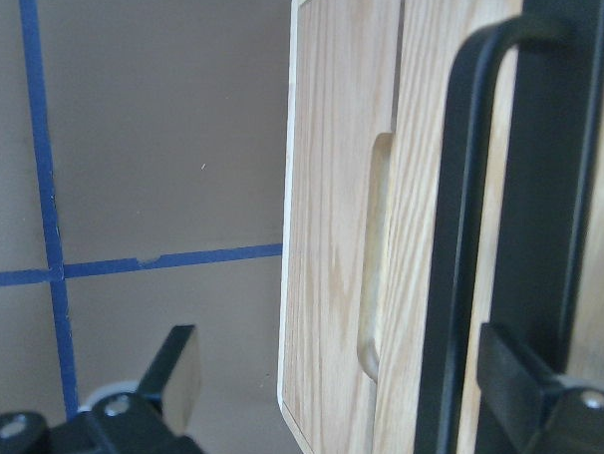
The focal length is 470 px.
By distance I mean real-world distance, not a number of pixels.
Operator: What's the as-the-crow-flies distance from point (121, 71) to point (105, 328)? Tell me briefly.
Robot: Estimated: 18 cm.
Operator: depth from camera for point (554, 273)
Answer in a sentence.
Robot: The depth is 13 cm.
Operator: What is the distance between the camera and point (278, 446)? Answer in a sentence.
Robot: The camera is 41 cm from point (278, 446).
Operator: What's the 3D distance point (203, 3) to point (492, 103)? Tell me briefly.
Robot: Just about 27 cm.
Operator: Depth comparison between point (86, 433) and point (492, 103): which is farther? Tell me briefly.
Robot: Looks like point (492, 103).
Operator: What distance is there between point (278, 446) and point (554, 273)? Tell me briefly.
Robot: Just about 35 cm.
